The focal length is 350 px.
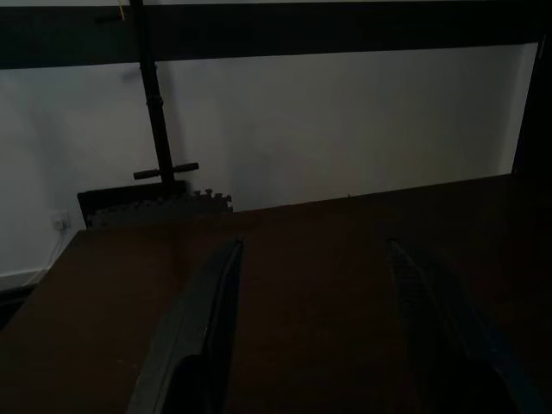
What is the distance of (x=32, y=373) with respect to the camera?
308mm

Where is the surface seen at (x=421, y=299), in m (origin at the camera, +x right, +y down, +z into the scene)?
(0.034, 0.024, 0.085)

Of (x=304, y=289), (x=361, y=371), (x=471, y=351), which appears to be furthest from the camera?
(x=304, y=289)

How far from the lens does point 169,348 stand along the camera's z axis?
0.223 feet

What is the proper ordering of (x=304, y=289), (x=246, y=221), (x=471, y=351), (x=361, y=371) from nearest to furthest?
(x=471, y=351)
(x=361, y=371)
(x=304, y=289)
(x=246, y=221)

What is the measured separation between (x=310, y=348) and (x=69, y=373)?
0.21 m

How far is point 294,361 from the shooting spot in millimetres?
304

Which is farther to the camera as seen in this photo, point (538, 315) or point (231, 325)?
point (538, 315)

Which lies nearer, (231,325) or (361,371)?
(231,325)

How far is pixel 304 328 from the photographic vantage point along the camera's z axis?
1.125 ft

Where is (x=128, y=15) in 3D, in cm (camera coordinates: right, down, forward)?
(-50.5, -61.5, 115.3)

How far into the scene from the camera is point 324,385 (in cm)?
27.9

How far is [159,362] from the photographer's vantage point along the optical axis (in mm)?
66

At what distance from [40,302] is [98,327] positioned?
4.11 inches

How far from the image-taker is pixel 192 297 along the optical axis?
0.08m

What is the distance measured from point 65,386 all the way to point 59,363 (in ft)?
0.11

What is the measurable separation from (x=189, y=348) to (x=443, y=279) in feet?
0.20

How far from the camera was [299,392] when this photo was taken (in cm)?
27.3

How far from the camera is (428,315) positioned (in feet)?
0.27

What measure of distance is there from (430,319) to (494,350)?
0.047 ft

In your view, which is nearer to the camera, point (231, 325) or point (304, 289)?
point (231, 325)

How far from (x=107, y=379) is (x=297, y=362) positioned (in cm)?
16.3

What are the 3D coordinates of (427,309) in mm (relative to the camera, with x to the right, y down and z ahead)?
(34, 25, 81)
